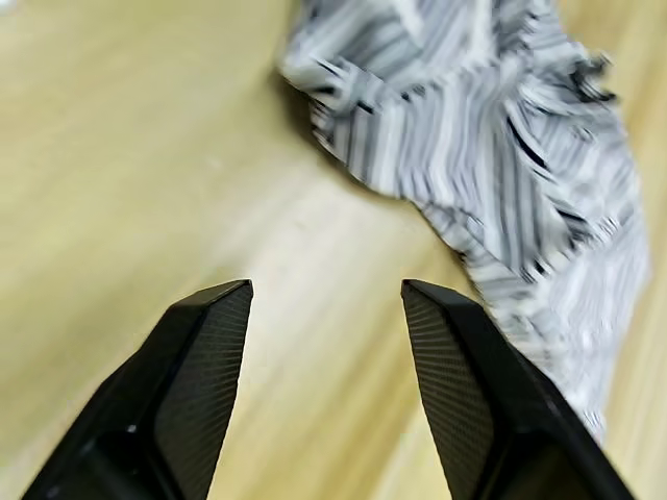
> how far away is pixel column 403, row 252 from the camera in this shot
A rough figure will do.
18 cm.
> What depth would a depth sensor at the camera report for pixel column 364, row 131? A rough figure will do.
15 cm.
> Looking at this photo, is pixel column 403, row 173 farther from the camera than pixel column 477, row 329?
Yep.
